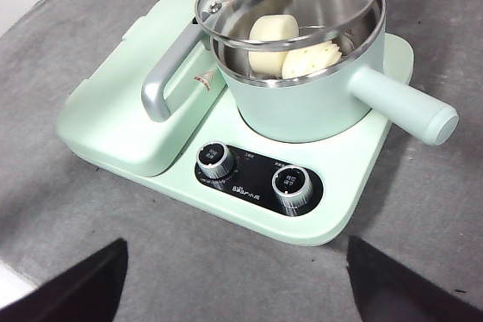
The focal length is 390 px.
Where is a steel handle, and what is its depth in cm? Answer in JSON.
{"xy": [162, 81], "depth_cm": 38.4}
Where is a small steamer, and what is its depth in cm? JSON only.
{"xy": [308, 94], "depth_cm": 32.3}
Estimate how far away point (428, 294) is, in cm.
8.5
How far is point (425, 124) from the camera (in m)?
0.274
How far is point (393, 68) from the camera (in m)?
0.395
